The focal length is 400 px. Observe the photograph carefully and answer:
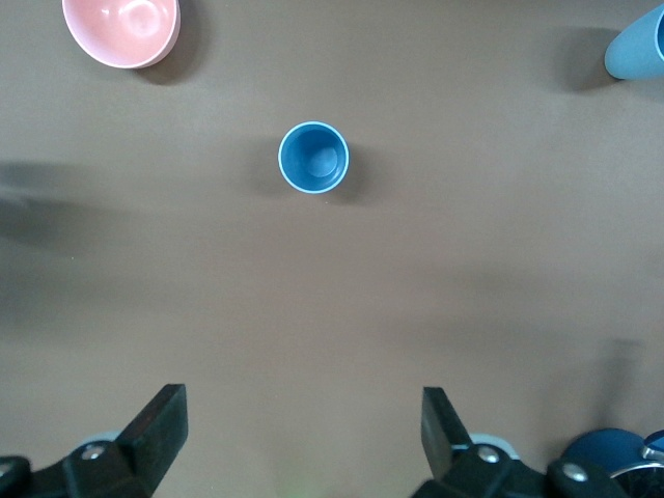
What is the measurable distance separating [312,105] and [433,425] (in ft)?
1.575

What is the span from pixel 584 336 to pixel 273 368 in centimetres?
46.9

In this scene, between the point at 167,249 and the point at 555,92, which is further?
the point at 167,249

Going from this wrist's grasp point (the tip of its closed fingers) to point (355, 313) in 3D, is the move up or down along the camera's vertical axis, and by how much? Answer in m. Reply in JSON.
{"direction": "down", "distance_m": 0.034}

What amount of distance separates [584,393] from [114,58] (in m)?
0.807

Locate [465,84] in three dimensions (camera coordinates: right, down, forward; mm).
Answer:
(171, -217, 522)

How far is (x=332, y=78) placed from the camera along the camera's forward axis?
526 mm

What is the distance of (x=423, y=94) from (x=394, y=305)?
0.294 meters

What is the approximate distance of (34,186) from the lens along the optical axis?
0.569 meters

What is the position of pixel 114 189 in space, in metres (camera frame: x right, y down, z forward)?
(-0.313, -0.087, 0.567)

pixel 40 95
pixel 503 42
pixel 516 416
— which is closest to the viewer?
pixel 503 42

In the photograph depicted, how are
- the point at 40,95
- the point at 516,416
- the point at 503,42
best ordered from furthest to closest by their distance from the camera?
the point at 516,416, the point at 40,95, the point at 503,42

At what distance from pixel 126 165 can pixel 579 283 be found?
0.666m

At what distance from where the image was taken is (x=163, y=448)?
0.129 m

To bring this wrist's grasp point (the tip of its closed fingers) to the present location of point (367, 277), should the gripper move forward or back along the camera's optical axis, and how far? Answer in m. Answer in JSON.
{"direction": "forward", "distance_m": 0.418}

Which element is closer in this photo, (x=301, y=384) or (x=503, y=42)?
(x=503, y=42)

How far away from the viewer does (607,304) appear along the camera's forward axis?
57.8 centimetres

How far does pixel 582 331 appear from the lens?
23.16 inches

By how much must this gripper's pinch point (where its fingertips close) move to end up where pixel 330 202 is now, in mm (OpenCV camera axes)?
(5, -126, 397)

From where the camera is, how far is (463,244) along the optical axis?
1.859ft

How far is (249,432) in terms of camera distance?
644mm

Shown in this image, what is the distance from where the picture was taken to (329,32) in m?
0.514

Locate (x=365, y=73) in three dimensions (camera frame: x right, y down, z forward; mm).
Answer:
(41, -232, 523)

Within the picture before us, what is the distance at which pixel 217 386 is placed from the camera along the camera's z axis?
0.628 meters

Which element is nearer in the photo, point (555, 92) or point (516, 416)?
point (555, 92)

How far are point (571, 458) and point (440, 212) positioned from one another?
0.435m

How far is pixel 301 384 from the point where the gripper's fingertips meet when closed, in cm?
48.3
